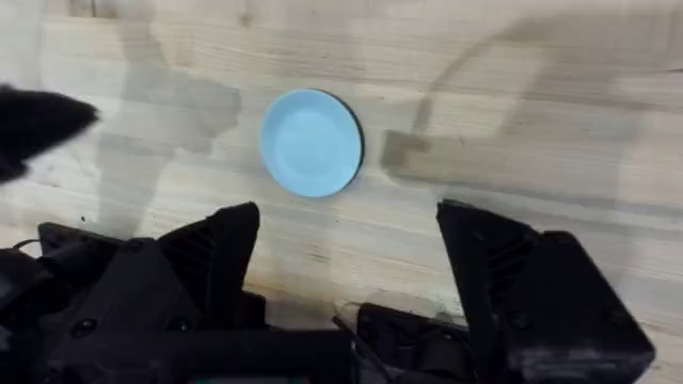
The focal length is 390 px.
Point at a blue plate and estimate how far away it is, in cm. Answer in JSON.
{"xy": [311, 143], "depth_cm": 41.2}
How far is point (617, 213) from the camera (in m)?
0.344
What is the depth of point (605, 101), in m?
0.323
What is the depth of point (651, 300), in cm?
35.4
